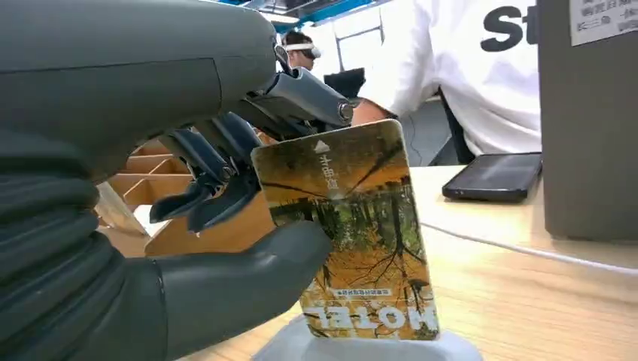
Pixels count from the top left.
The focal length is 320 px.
depth at the surface at x=166, y=171: 11.3 in
point-to-point distance the surface at x=166, y=171–the surface at x=167, y=249: 4.8 in
depth reading for the surface at x=167, y=249: 7.4 in
